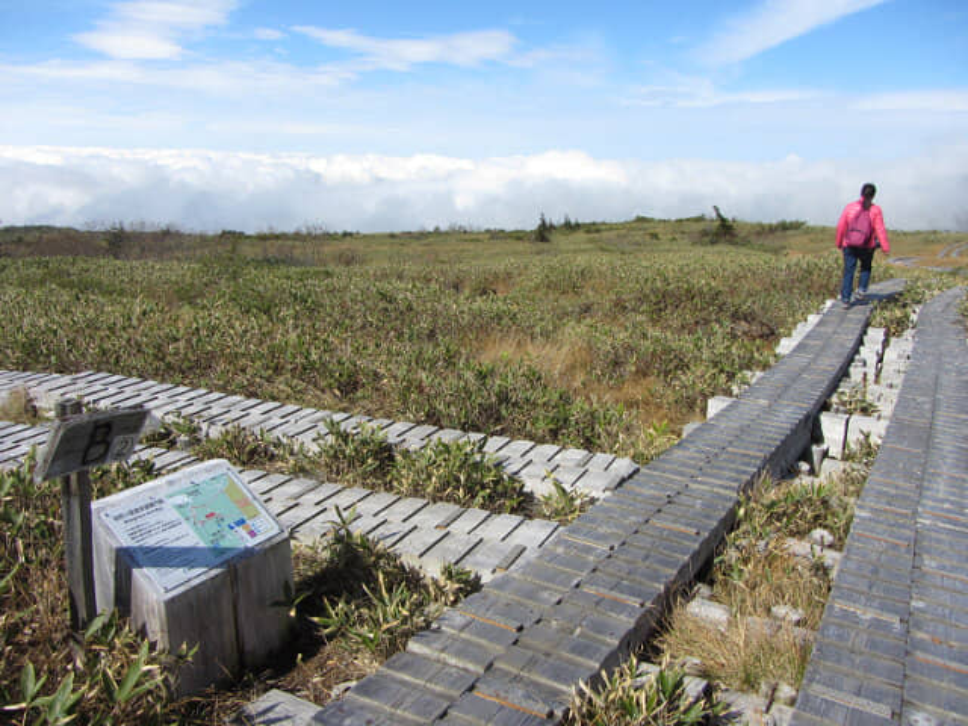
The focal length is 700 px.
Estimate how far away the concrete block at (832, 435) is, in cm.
522.3
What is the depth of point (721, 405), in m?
5.605
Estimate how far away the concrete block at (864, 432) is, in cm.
510.2
